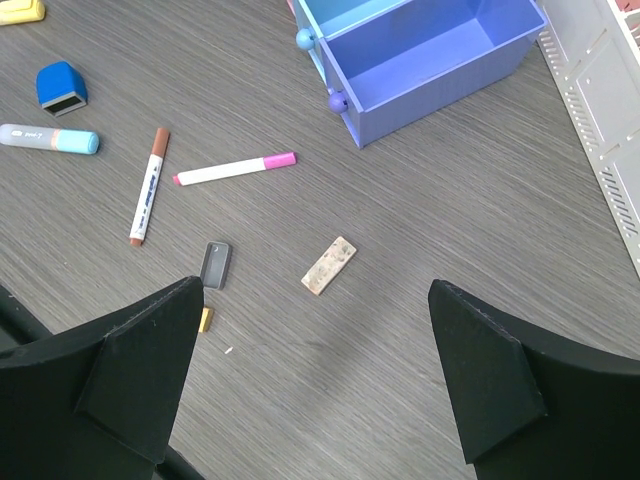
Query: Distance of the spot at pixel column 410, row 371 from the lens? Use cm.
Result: 33.2 centimetres
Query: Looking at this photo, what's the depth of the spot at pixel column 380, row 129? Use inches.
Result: 14.0 inches
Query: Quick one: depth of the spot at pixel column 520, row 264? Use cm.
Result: 33.9 centimetres
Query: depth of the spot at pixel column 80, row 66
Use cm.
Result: 43.9 centimetres
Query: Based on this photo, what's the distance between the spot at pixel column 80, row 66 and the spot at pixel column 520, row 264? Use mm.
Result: 507 millimetres
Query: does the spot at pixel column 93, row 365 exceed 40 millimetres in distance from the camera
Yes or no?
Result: yes
